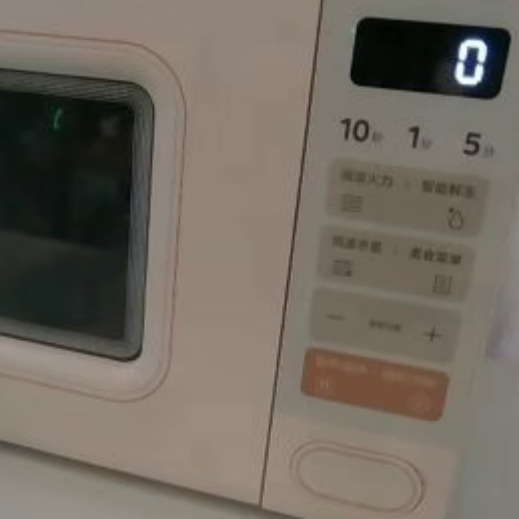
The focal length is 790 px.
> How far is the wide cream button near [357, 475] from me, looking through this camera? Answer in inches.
13 in
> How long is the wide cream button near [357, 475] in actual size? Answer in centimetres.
6 cm
